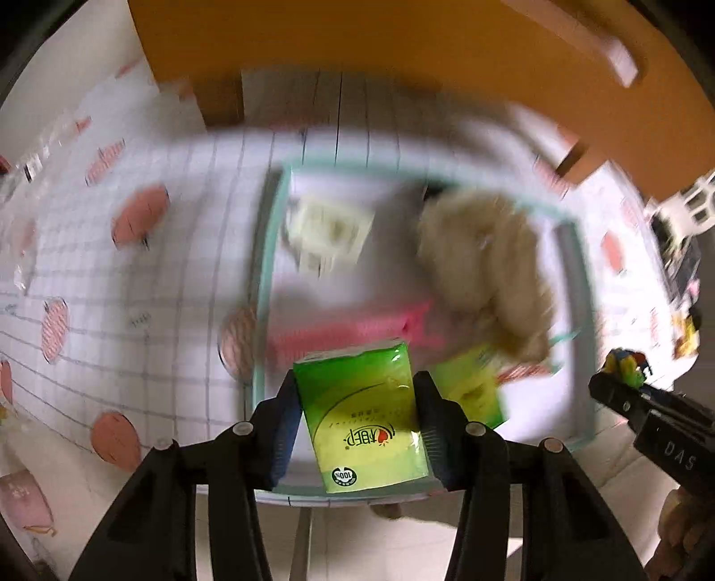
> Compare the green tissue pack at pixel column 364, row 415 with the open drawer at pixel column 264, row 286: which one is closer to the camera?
the green tissue pack
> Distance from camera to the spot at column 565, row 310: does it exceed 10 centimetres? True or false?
true
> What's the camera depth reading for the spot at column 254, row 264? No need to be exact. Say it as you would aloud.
nineteen centimetres
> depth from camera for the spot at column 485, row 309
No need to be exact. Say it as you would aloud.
seventeen centimetres
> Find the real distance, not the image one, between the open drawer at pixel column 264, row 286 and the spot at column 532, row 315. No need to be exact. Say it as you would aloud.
seventeen centimetres
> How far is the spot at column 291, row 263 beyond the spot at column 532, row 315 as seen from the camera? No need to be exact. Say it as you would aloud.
five centimetres
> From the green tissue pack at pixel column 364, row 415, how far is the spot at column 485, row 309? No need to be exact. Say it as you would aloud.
twelve centimetres
